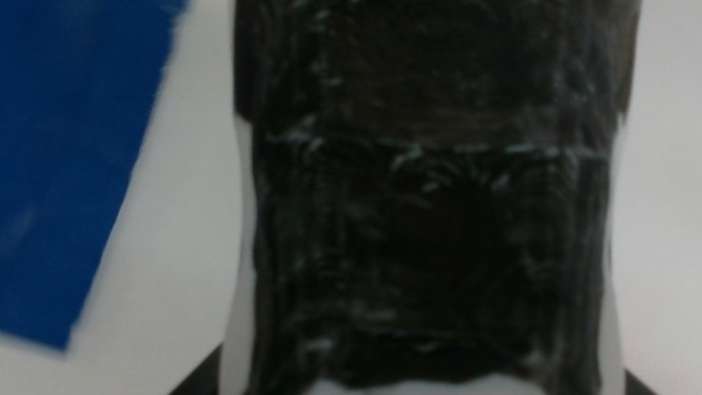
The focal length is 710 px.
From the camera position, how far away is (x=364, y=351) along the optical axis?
0.07 m

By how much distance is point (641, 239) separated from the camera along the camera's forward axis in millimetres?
219

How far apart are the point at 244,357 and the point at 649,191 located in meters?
0.16

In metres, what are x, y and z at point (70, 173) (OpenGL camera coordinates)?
(-0.081, 0.007, -0.210)

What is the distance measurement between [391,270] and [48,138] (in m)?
0.17

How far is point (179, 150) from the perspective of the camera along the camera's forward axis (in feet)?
0.69

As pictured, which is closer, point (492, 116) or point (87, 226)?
point (492, 116)

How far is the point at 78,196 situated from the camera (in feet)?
0.69

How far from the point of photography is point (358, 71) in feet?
0.24

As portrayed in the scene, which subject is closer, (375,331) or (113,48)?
(375,331)

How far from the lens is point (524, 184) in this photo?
0.233 feet

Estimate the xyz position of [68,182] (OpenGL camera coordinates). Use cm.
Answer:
(-8.1, 0.4, -21.0)

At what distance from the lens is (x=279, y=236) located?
0.09 meters

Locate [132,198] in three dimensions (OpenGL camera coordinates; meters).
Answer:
(-0.064, 0.000, -0.211)

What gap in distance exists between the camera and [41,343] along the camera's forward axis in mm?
210

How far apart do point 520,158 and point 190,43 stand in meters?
0.16

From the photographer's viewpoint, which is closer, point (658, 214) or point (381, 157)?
point (381, 157)

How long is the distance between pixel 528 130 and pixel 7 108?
0.593 ft

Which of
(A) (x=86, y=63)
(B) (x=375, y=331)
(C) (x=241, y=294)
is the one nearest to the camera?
(B) (x=375, y=331)

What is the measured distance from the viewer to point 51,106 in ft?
0.69

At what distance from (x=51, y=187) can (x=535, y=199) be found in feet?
0.57

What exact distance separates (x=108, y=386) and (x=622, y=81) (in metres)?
0.18

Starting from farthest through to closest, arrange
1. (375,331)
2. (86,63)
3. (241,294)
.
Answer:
1. (86,63)
2. (241,294)
3. (375,331)
